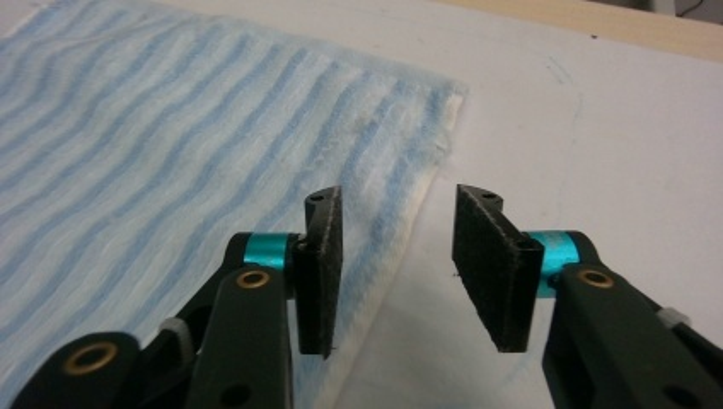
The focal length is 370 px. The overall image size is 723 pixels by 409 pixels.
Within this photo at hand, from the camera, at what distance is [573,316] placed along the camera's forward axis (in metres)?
0.062

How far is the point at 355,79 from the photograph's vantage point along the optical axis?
0.184 metres

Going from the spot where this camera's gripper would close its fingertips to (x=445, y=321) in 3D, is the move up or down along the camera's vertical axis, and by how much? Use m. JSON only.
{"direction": "down", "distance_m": 0.031}

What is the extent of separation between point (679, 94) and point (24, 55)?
337 millimetres

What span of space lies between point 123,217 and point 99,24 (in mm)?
149

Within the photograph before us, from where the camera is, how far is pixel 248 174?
15.3 cm

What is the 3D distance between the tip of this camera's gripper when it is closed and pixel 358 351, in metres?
0.040

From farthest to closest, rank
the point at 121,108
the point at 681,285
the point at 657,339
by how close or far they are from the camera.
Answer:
1. the point at 121,108
2. the point at 681,285
3. the point at 657,339

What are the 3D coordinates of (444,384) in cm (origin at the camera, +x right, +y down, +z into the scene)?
(2.4, 5.3, 10.8)

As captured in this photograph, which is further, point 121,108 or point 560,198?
point 121,108

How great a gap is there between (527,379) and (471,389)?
0.056ft

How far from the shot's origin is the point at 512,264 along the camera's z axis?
7.1 centimetres

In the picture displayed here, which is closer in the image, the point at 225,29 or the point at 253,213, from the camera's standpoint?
the point at 253,213

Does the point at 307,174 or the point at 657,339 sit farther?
the point at 307,174

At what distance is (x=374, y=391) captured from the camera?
108mm

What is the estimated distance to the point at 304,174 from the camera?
0.152 meters

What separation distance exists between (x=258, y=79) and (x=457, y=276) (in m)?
0.136

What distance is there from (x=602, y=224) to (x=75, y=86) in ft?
0.821

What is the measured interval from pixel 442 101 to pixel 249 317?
0.469ft

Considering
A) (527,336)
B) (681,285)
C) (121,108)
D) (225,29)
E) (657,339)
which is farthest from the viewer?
(225,29)

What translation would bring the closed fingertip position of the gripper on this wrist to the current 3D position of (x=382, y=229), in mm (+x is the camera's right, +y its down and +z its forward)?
(-1, 3, 25)

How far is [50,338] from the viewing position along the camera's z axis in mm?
119

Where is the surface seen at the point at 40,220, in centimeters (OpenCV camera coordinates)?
(-12.6, 0.7, 14.4)

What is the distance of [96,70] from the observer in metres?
0.195

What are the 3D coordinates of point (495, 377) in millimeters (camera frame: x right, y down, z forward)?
(40, 51, 109)

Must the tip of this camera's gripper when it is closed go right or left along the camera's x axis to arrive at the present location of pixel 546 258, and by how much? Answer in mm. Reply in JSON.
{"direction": "right", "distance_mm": 28}

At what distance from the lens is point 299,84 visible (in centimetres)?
18.3
